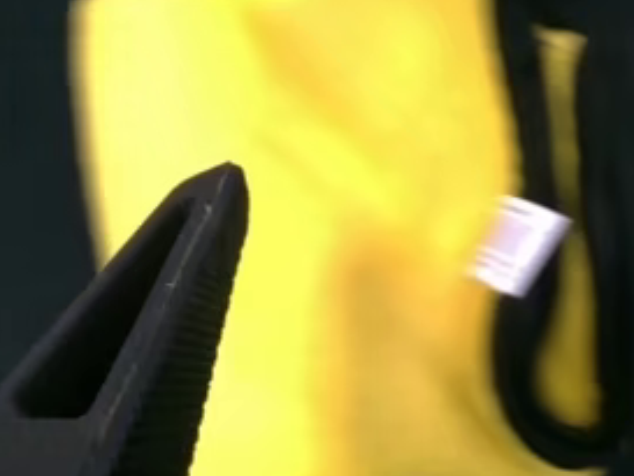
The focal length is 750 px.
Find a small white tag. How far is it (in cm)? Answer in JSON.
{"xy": [528, 231], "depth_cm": 20.0}
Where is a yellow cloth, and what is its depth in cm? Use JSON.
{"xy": [312, 73], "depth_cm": 20.6}
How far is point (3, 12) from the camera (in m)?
0.23
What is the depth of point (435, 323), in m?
0.20
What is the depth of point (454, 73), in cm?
20.9
